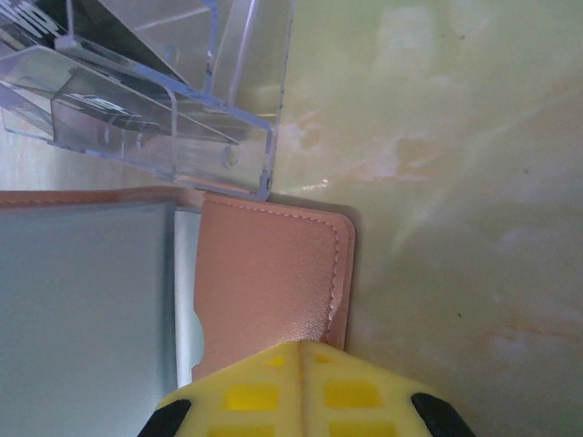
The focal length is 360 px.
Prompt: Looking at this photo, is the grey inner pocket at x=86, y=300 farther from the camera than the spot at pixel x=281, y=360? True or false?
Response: True

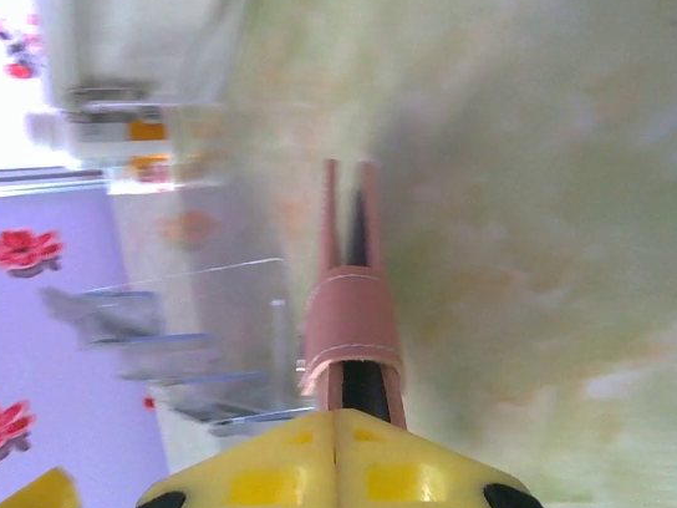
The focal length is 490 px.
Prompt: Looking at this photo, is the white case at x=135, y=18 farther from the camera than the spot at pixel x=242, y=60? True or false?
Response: False

